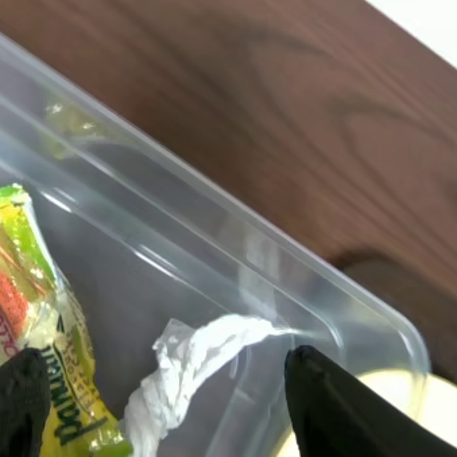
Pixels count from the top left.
### A person facing the same way as the camera: which side of the white tissue near [194, 351] is the green-and-orange snack wrapper near [15, 303] on for them, right or left?
Left

### Which horizontal direction in the camera image points from the green-and-orange snack wrapper near [15, 303] toward the white tissue near [194, 351]: right or left?
Right

